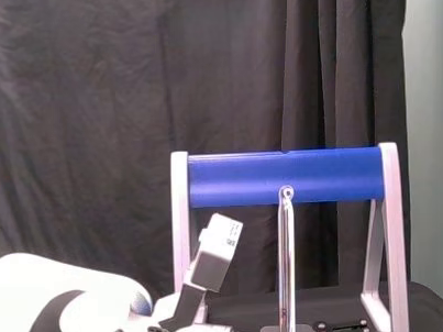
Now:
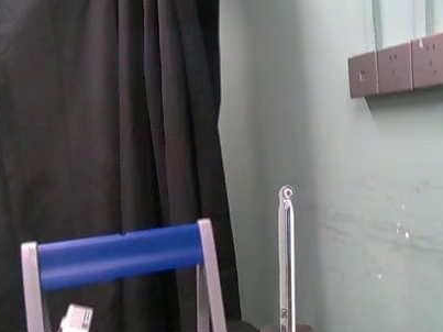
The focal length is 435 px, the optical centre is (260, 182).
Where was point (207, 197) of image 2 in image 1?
[382, 129]
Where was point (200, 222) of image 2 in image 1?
[383, 145]
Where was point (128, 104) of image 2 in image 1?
[295, 23]
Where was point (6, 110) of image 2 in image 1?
[173, 36]
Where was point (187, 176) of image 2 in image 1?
[360, 103]
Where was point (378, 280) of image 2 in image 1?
out of view
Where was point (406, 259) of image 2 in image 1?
out of view
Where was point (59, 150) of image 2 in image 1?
[222, 78]
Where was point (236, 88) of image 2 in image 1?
[423, 9]
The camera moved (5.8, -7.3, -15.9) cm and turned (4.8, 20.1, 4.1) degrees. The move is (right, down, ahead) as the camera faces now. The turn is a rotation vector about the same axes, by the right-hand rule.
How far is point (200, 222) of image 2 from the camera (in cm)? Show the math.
In image 1: (383, 145)
Lens distortion: small
Corrected for the turn = (383, 145) rotated by (-4.8, -20.1, -4.1) degrees = (226, 180)
Shift in y = 180 - 222 = -42 px
Pixels from centre = 180 - 182 = -2 px
Depth = (focal length * move down - pixels from centre * move ahead) / shift = (435 * (-7.3) - (-2) * (-15.9)) / (-42) = (-3175.5 - 31.8) / (-42) = -3207.3 / (-42) = 76.4 cm
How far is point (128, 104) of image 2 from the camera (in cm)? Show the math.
In image 1: (295, 23)
Lens distortion: small
Corrected for the turn = (295, 23) rotated by (-4.8, -20.1, -4.1) degrees = (130, 62)
Shift in y = 62 - 104 = -42 px
Pixels from centre = 62 - 182 = -120 px
Depth = (focal length * move down - pixels from centre * move ahead) / shift = (435 * (-7.3) - (-120) * (-15.9)) / (-42) = (-3175.5 - 1908) / (-42) = -5083.5 / (-42) = 121.0 cm
